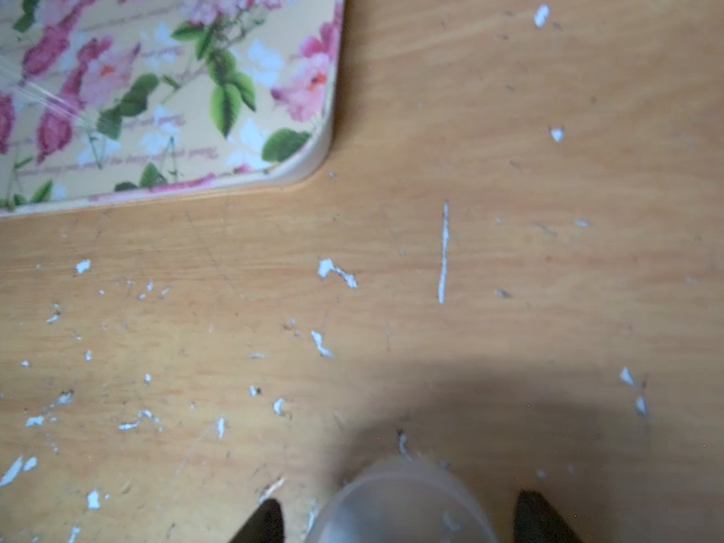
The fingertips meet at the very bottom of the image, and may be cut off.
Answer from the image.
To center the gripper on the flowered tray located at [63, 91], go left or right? Left
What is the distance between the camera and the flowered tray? 0.187m
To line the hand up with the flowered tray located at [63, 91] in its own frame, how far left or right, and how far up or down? 0.168m left / 0.095m up
